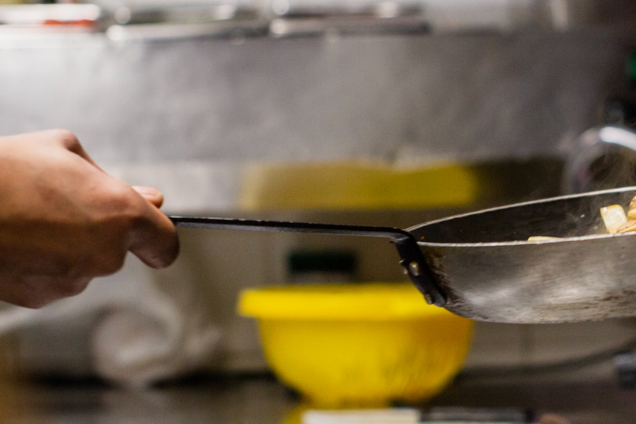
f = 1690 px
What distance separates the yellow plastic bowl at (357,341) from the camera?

Around 1.73m

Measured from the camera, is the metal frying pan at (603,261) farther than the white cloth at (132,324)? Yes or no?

No

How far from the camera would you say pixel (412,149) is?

Around 1.85m

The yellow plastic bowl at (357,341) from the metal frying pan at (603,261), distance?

Around 0.77m

